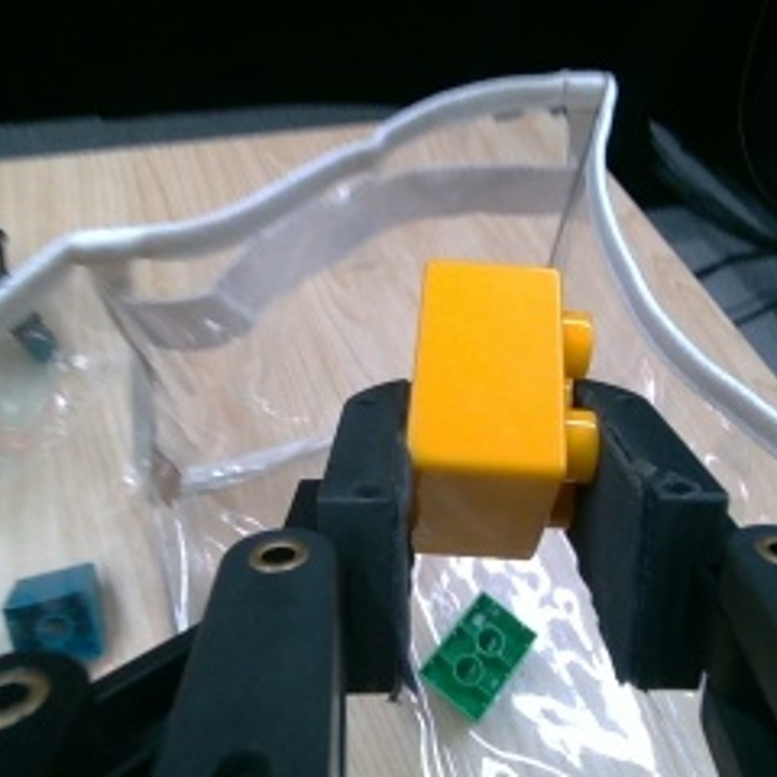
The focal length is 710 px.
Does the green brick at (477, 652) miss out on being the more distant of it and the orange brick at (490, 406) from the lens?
no

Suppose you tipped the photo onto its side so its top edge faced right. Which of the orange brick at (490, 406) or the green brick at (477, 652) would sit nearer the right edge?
the orange brick

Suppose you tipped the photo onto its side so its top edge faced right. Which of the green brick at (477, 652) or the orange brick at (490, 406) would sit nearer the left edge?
the green brick

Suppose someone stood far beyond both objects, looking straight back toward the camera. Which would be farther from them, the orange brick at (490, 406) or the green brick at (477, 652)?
the orange brick

